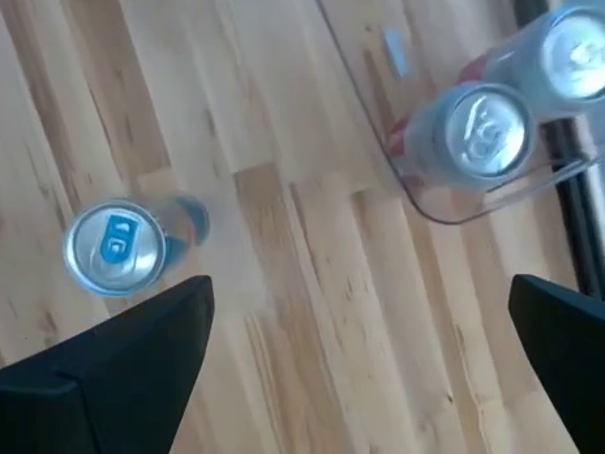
Q1. What translation, sideways and vertical only, points the jaws at the silver can at pixel x=463, y=142? Roughly is fine.
A1. Right: 0.07 metres; up: 0.01 metres.

Q2. Teleop check — nudging the hand 0.071 metres forward, would it still be short of the silver can at pixel x=463, y=142? (Y/N)
A2. Y.

